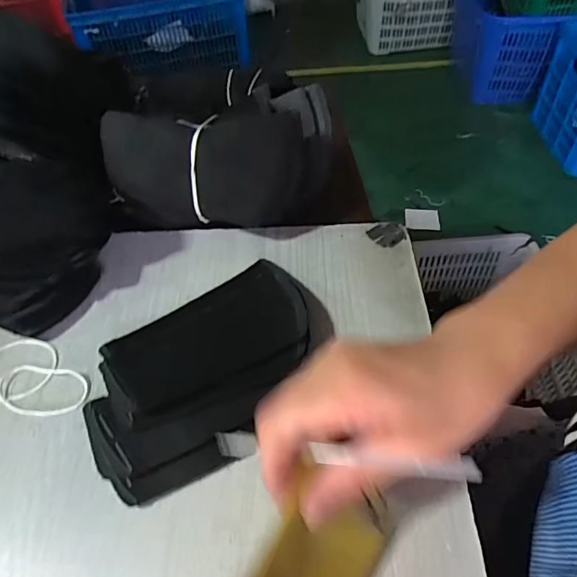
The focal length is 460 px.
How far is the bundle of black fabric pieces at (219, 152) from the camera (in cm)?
40.0
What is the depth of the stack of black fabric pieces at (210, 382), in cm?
31.8
